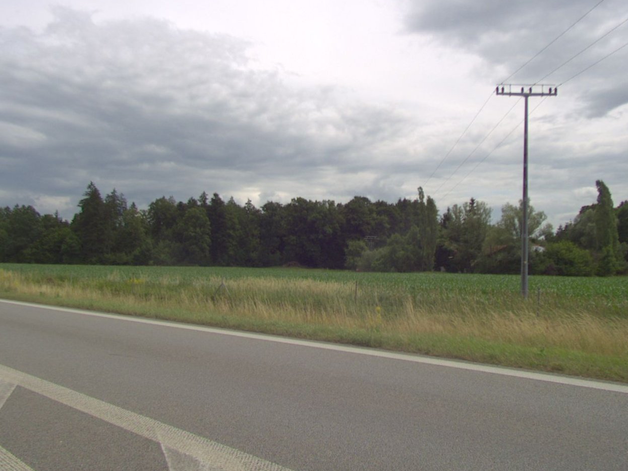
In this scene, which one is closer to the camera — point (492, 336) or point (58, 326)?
point (58, 326)

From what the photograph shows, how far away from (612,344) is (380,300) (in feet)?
39.6

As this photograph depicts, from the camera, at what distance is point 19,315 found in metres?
13.0

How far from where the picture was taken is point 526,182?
27873 millimetres

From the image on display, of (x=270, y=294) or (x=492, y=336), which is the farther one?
(x=270, y=294)

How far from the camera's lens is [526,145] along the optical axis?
2803 cm

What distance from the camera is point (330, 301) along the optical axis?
61.3 ft

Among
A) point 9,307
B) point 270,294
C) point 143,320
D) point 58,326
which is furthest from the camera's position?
point 270,294

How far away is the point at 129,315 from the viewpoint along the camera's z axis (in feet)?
42.0

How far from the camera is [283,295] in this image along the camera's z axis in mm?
18610

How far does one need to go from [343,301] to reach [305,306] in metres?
2.65

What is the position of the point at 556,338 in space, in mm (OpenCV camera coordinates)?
(4286, 1771, 8853)

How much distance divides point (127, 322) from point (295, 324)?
4.14 meters

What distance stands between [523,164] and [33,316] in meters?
24.8

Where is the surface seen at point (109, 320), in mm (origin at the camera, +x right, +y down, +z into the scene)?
(-4834, 1957, 11892)

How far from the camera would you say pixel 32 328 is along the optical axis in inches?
417

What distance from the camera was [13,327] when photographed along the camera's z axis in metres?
10.8

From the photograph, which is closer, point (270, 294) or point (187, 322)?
point (187, 322)

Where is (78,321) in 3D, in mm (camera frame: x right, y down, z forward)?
(-5492, 1959, 11732)

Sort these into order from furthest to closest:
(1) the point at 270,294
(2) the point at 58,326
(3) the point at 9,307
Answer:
(1) the point at 270,294 → (3) the point at 9,307 → (2) the point at 58,326

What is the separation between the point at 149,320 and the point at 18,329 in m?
2.66

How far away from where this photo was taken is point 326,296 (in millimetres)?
19152

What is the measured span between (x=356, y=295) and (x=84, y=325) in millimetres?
11482
